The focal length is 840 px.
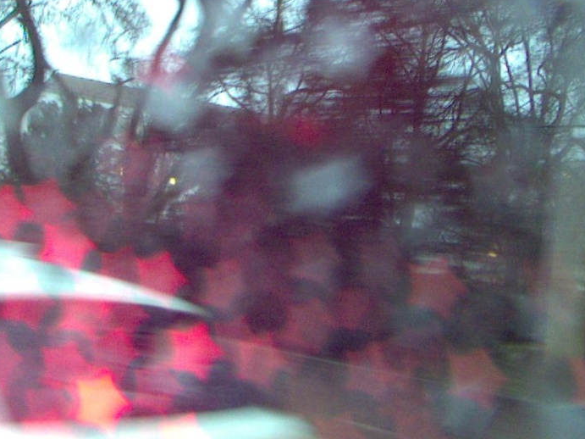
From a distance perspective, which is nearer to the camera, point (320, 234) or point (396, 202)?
point (320, 234)

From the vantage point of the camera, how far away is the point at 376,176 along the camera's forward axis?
8.50 metres

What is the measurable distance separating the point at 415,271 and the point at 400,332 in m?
0.74

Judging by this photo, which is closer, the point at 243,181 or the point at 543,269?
the point at 543,269

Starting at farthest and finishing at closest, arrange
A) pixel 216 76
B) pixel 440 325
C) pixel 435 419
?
pixel 216 76, pixel 440 325, pixel 435 419

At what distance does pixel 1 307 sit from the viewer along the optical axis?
2.19 m

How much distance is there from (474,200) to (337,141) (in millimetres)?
1389

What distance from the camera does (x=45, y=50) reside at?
13678 millimetres

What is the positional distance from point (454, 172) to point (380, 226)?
89 centimetres

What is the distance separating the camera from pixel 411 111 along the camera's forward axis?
28.2 ft

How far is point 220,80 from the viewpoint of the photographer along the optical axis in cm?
971

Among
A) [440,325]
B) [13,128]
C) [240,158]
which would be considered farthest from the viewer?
[13,128]

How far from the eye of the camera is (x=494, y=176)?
823cm

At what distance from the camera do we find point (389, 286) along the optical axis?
8.53m

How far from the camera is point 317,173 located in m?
8.56

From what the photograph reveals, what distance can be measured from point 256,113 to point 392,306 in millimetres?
2309

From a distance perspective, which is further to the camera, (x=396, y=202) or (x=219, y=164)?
(x=396, y=202)

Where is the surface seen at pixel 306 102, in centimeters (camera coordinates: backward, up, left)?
(-1013, 134, -15)

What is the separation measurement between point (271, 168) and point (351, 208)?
949mm

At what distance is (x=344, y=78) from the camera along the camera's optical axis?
8.10 metres

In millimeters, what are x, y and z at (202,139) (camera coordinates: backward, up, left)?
(-9327, 859, 1010)

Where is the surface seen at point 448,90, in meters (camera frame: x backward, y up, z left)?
(-8.82, 1.25, -1.55)

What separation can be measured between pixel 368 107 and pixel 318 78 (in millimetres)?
638
